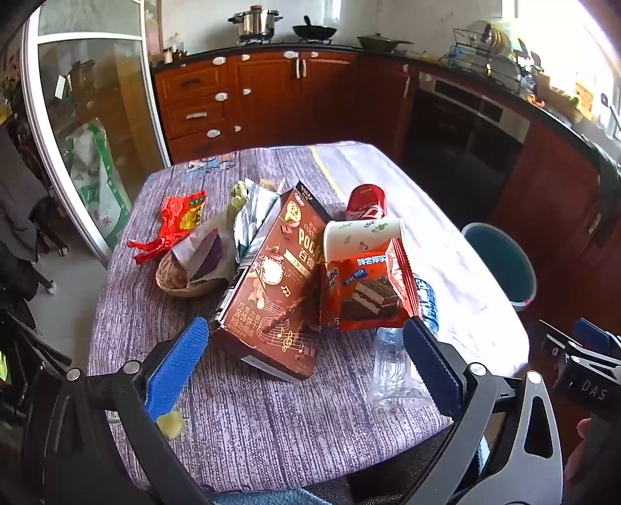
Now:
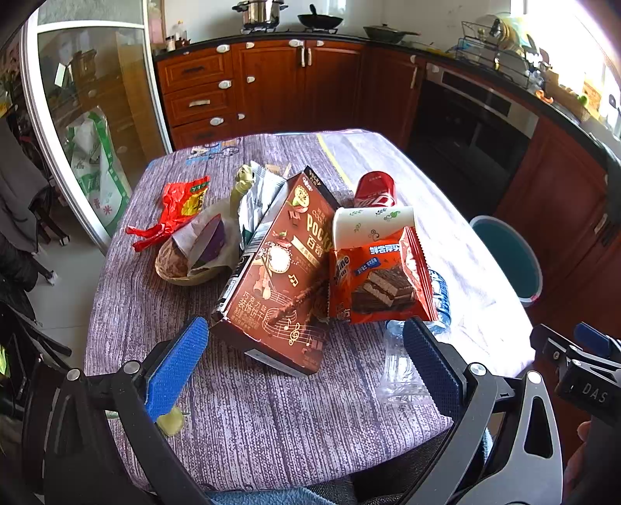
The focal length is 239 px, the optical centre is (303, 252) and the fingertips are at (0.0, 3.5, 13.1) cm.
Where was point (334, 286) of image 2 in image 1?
[325, 296]
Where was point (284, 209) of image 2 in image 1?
[277, 224]
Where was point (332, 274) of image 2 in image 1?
[322, 285]
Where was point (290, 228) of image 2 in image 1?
[282, 243]
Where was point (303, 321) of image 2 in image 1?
[296, 329]
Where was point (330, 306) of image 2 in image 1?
[321, 315]
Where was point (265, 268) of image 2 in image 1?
[259, 280]
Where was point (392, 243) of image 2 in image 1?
[379, 255]
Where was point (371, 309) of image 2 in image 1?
[359, 317]
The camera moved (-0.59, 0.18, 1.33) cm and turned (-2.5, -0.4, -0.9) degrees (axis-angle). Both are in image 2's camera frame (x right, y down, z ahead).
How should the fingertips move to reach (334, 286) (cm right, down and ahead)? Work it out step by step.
Same point in image 1: (325, 296)
Lens distortion: small
Without the rotation = (325, 296) rotated by (2.5, 0.4, 0.9) degrees = (326, 286)
Disparity in x = 326 - 334 = -8 px, too small to triangulate
Depth ~ 20.8 cm
Right of the camera = (x - centre x) * depth / focal length = (334 - 303) * 20.8 / 239 = 2.7 cm
Down from the camera = (y - centre y) * depth / focal length = (286 - 252) * 20.8 / 239 = 3.0 cm
Offset = (right, down, depth) - fingertips = (2.7, 3.0, 20.8) - (0.0, 3.5, 13.1) = (2.7, -0.5, 7.7) cm
Between the fingers? no
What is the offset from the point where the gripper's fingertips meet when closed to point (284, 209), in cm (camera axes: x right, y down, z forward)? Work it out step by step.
Same point in image 1: (277, 224)
Lens distortion: small
Without the rotation = (277, 224) rotated by (2.5, 0.4, 0.9) degrees = (279, 213)
Disparity in x = 279 - 284 = -5 px, too small to triangulate
Depth ~ 20.7 cm
Right of the camera = (x - centre x) * depth / focal length = (284 - 303) * 20.7 / 239 = -1.6 cm
Down from the camera = (y - centre y) * depth / focal length = (209 - 252) * 20.7 / 239 = -3.7 cm
Offset = (right, down, depth) - fingertips = (-1.6, -3.7, 20.7) - (0.0, 3.5, 13.1) = (-1.6, -7.2, 7.6) cm
Between the fingers? no
